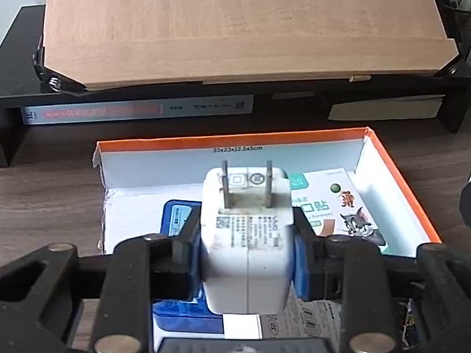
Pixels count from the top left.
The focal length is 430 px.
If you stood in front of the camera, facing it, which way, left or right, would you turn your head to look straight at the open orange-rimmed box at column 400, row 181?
Left
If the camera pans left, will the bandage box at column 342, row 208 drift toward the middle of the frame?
No
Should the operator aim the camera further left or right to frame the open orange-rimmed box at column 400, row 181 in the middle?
Right
